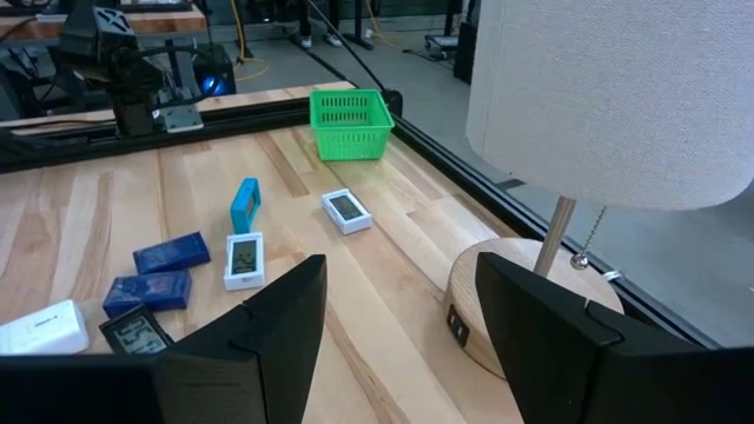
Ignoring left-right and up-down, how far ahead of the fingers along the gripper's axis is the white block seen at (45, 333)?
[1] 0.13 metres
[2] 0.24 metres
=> 1
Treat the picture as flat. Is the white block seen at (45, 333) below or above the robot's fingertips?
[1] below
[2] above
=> 1
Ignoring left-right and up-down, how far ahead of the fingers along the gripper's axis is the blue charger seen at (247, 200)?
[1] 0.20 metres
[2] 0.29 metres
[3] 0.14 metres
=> 2
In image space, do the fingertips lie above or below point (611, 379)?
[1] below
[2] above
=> 2
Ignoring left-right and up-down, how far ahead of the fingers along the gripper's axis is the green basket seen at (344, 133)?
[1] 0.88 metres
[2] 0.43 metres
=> 2
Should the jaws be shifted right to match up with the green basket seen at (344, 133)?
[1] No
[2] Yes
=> 1
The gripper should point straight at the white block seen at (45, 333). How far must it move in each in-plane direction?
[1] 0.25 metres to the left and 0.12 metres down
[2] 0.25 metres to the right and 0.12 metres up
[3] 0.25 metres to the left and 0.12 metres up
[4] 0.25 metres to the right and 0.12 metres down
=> 1
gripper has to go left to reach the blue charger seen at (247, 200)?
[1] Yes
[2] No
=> 1
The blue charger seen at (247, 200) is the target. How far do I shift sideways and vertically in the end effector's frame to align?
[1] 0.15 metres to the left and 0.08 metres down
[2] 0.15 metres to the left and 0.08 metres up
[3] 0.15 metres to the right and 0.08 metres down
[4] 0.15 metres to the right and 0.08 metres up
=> 1
